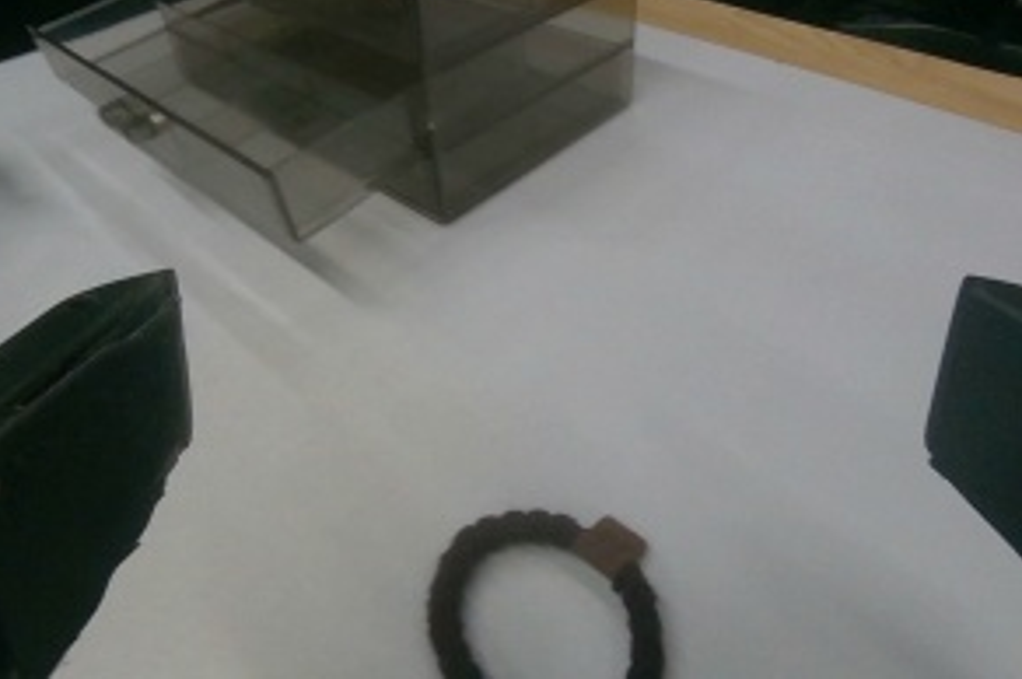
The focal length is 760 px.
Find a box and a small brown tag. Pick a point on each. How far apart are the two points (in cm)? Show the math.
Box: pixel (369, 40), depth ≈ 29.4 cm
Small brown tag: pixel (610, 547), depth ≈ 20.3 cm
Gap in the image plane ≈ 17.9 cm
Depth gap = 29.4 - 20.3 = 9.1 cm
Total distance = sqrt(gap in the image plane^2 + depth gap^2) = sqrt(17.9^2 + 9.1^2) = 20.1 cm
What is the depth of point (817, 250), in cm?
29.5
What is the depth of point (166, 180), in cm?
37.7
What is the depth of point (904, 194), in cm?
31.6
